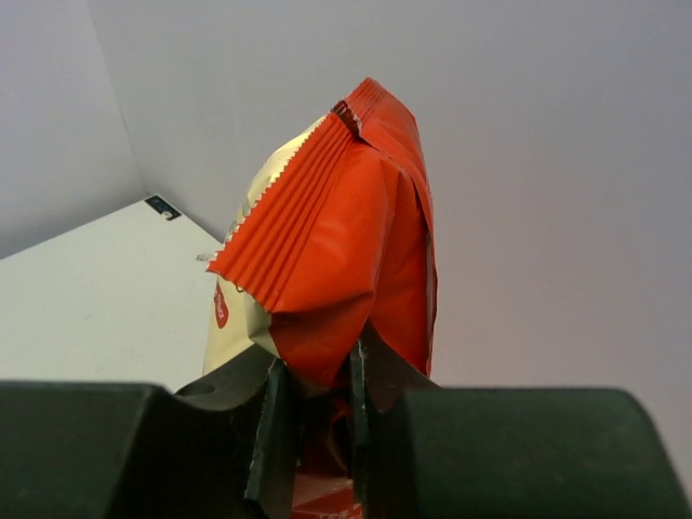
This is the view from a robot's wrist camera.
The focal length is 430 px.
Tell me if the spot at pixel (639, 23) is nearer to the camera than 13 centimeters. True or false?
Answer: false
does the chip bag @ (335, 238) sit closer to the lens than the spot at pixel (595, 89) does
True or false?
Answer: true
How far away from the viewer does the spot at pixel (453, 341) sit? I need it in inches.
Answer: Approximately 22 inches.
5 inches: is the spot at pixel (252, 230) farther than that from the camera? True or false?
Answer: false
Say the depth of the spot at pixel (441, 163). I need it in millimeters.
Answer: 440 millimeters or so.
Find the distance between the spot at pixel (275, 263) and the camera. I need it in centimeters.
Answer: Approximately 9 centimeters.
